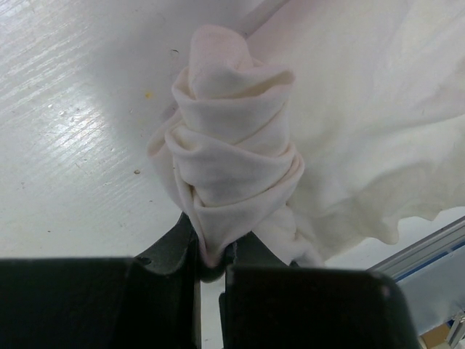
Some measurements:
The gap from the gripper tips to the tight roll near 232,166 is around 5.0 centimetres.
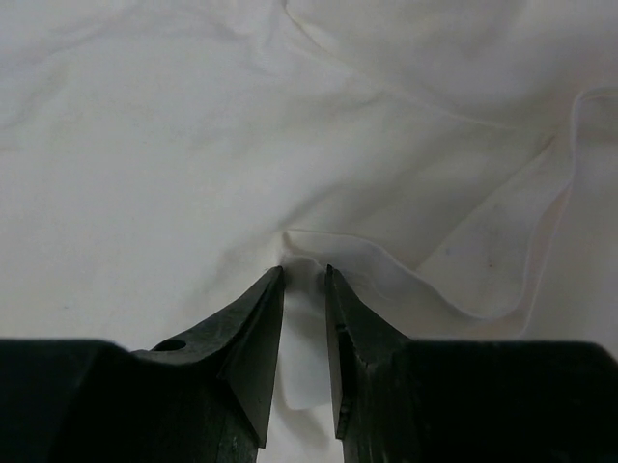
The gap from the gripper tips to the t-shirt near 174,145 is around 7.0 centimetres.
